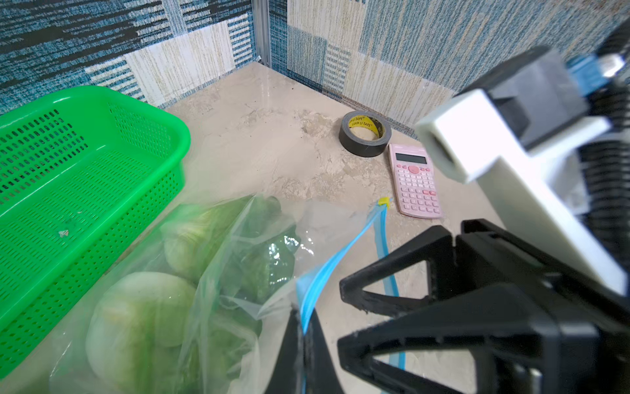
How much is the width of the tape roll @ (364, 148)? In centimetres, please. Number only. 10.3
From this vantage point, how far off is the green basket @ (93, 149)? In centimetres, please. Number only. 40.3
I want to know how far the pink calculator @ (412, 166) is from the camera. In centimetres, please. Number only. 43.9
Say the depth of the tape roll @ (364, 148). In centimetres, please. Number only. 44.4
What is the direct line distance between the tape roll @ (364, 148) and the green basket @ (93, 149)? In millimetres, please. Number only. 508
